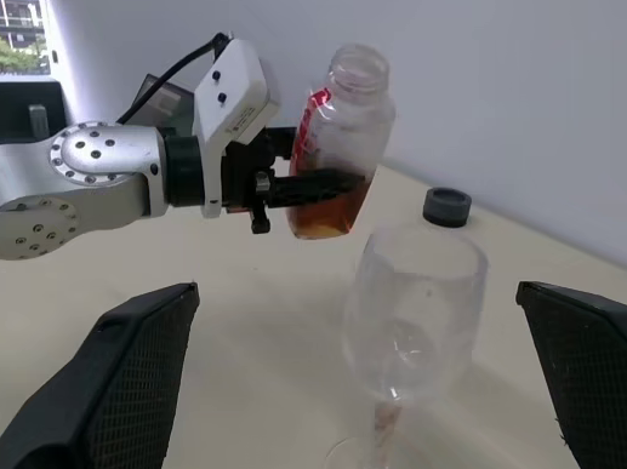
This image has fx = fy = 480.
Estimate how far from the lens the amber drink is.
About 35.8cm
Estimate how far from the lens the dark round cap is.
About 62.1cm
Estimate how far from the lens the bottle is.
About 30.6cm
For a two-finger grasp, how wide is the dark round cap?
About 5.8cm
